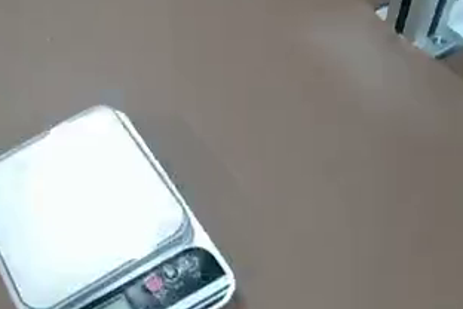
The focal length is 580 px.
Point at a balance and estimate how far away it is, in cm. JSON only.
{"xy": [94, 241], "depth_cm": 42.3}
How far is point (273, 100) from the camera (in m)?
0.51
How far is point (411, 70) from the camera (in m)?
0.51
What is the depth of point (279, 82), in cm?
52.3
